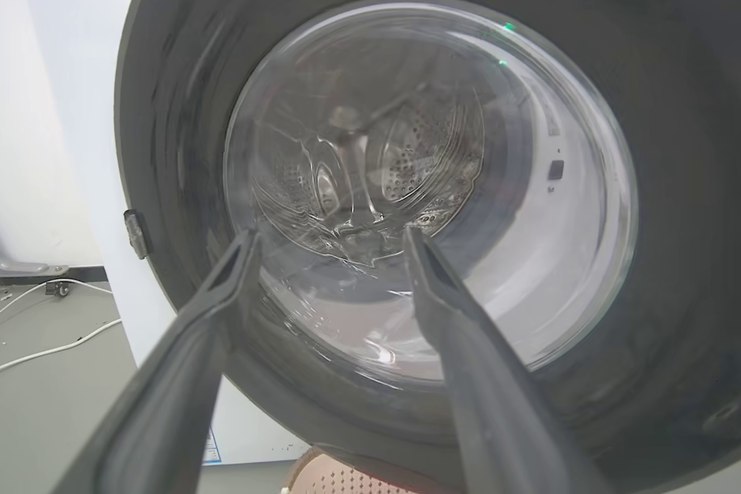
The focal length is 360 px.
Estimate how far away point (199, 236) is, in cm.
36.5
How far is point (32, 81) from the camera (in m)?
0.817
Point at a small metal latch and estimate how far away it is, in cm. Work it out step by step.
Location: (131, 216)
Edges: (130, 210), (142, 259)
Apparent size = √((142 − 130)² + (259 − 210)²) = 50 px
True size ≈ 4.9 cm
Depth = focal length × true size / apparent size = 360 × 4.9 / 50 = 35.3 cm
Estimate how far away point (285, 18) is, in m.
0.298
